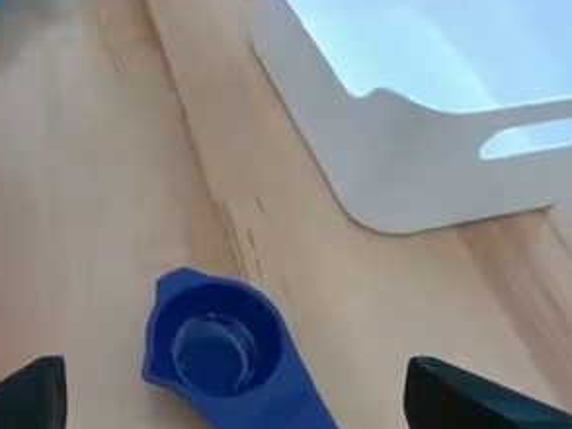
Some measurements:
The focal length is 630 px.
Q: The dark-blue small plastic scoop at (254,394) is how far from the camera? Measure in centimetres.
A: 22.6 centimetres
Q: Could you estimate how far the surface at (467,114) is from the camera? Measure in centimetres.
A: 25.8 centimetres
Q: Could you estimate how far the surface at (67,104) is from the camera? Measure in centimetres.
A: 34.7 centimetres
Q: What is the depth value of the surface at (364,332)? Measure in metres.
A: 0.281 metres
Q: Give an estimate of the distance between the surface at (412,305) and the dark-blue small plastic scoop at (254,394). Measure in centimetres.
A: 10.0 centimetres
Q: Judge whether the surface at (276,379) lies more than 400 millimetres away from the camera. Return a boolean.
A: False
